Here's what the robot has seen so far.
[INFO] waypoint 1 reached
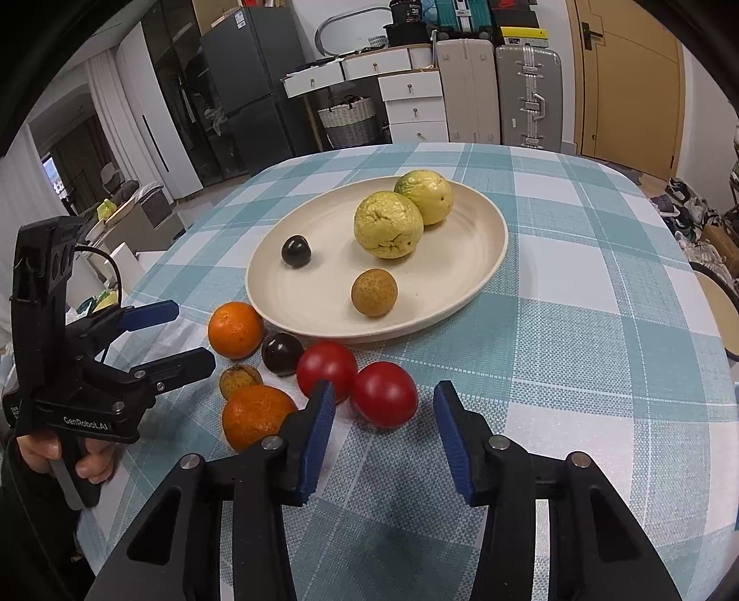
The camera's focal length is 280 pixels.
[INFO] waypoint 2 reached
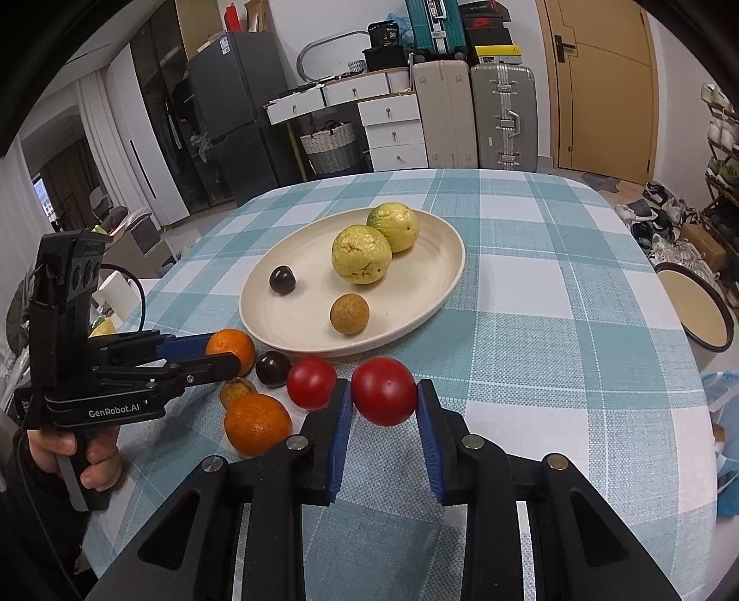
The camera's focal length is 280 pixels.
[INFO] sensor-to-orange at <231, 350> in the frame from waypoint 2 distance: 183 millimeters
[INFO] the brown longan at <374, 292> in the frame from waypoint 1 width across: 27 millimeters
